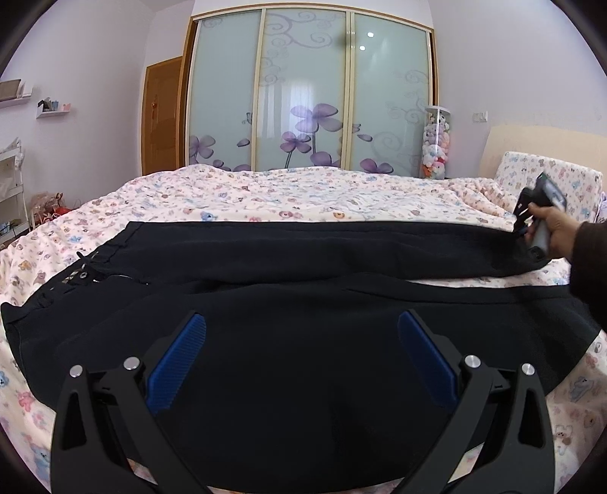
1. From where this photo was taken, how far away is the pants seen at (303, 341) (metres)? Answer in a sentence.
Measured from the camera, the pants seen at (303, 341) is 0.172 m away.
2. Is the bed seen at (303, 197) at a shallower depth than the surface at (375, 326)?
No
3. What is the distance between the camera and the surface at (207, 331) (metres)? Answer in a sentence.
Seen from the camera, the surface at (207, 331) lies at a depth of 0.170 m.
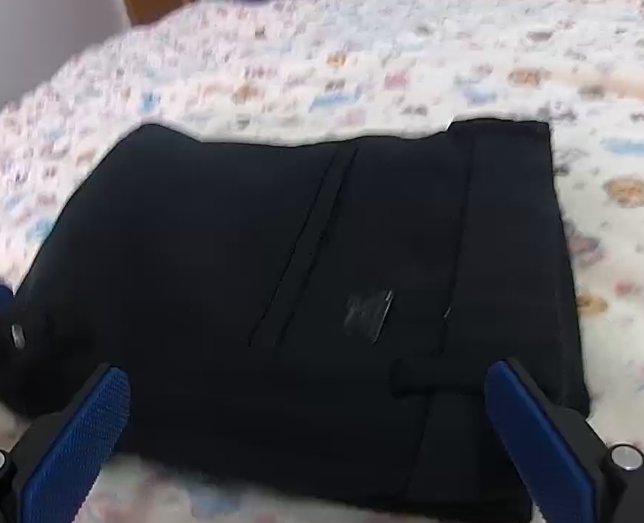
4. From where this photo was taken, how far away is the surface at (327, 327) (metres)? Answer in a sentence.
Measured from the camera, the surface at (327, 327) is 0.172 m away.
5. Is the surface at (6, 101) at a shallower depth than the surface at (80, 307)?
No
6. What is the distance between the camera and the surface at (210, 245) (metres)? Answer in a sentence.
Seen from the camera, the surface at (210, 245) lies at a depth of 0.226 m.
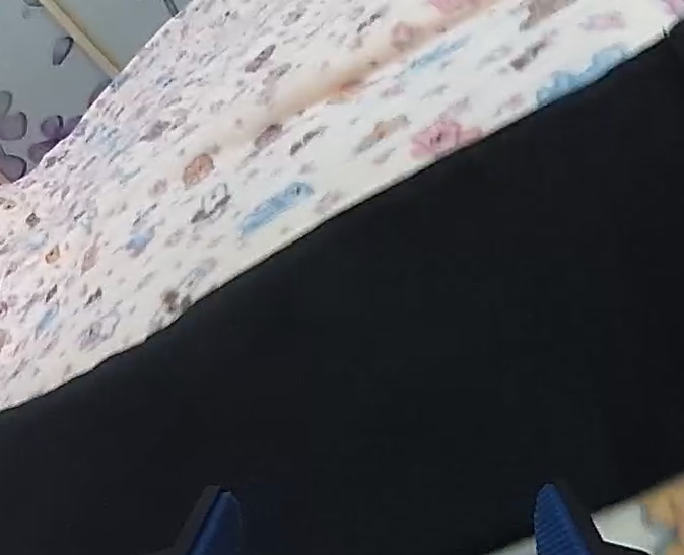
7. From where this photo was taken, how far away is the pants seen at (441, 337) (metres)? Answer in a sentence.
Measured from the camera, the pants seen at (441, 337) is 0.191 m away.
8. Is the surface at (11, 374) at a shallower depth than the surface at (226, 303)?
No
9. What is the distance between the camera and the surface at (318, 516) (metres)? Answer in a sentence.
Seen from the camera, the surface at (318, 516) lies at a depth of 0.171 m.
